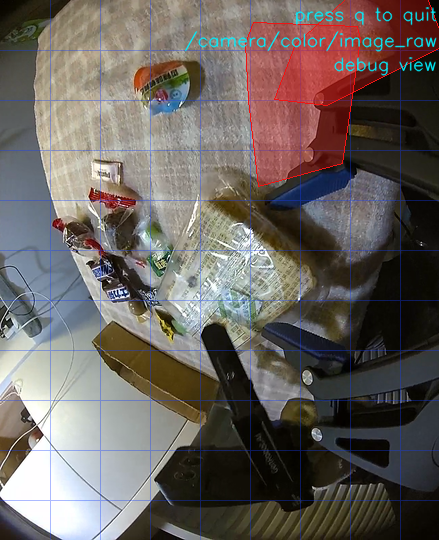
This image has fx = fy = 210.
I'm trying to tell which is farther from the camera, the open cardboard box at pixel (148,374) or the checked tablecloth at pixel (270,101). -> the open cardboard box
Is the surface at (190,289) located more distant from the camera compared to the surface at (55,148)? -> nope
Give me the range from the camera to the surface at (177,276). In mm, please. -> 139mm
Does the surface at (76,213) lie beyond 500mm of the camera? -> nope
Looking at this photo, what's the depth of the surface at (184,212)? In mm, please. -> 153mm
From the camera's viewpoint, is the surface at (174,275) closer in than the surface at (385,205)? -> nope
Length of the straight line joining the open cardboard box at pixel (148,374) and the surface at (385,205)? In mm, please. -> 366mm
